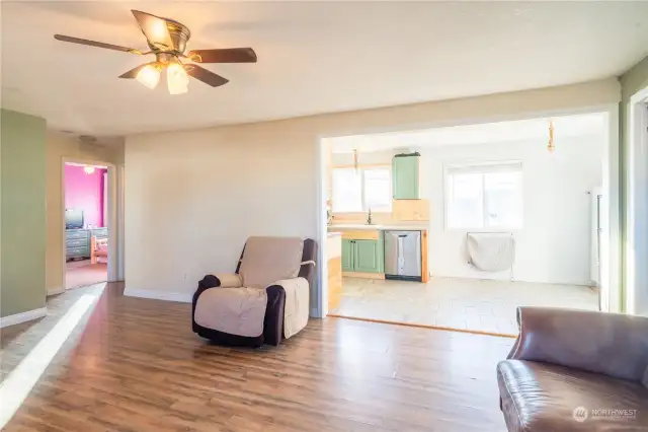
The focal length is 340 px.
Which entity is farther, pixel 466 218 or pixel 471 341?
pixel 466 218

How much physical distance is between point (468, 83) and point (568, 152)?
3.63 metres

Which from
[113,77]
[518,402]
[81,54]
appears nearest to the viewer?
[518,402]

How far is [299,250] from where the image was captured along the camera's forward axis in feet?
11.8

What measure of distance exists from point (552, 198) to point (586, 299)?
1746mm

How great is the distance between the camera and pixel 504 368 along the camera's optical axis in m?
1.67

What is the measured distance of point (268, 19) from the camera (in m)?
1.86

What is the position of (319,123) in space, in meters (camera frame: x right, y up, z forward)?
(-0.05, 1.05, 3.83)

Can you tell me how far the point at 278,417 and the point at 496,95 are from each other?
3.18 m

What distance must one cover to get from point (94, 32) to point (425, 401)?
3018mm

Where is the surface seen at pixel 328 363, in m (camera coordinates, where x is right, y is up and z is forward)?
(0.04, -1.17, 2.66)

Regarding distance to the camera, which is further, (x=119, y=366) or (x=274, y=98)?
(x=274, y=98)

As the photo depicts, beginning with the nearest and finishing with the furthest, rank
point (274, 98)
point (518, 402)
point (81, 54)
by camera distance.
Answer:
point (518, 402) < point (81, 54) < point (274, 98)

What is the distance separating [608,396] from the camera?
55.0 inches

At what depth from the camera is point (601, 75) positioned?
8.80ft

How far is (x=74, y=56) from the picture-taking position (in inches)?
90.4

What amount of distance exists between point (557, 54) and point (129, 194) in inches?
203

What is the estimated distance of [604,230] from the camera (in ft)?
9.30

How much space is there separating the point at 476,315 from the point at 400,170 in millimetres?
3085

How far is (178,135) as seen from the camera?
4.56m

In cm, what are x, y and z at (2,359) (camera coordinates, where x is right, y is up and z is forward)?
(-259, -116, 271)

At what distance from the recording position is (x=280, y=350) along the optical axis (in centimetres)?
292
